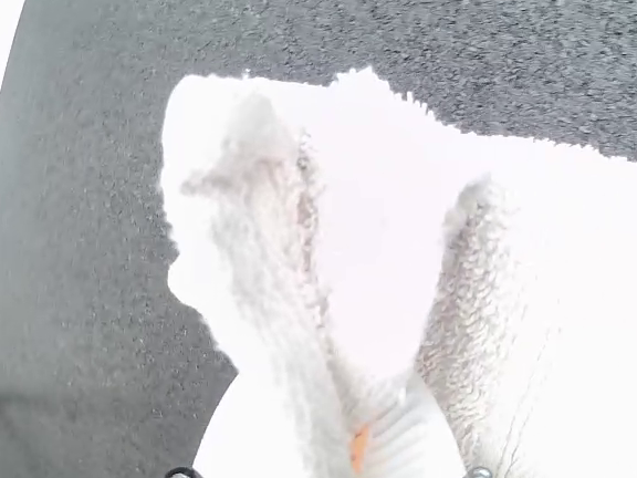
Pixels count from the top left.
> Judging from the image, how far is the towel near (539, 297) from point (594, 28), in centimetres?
7.9 centimetres
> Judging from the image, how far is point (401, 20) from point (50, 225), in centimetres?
26.2 centimetres
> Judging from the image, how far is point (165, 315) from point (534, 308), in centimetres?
17.6 centimetres
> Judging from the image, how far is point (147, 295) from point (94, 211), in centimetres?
6.9 centimetres
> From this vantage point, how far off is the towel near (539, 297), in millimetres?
140 millimetres
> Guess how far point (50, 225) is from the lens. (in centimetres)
35.2 centimetres
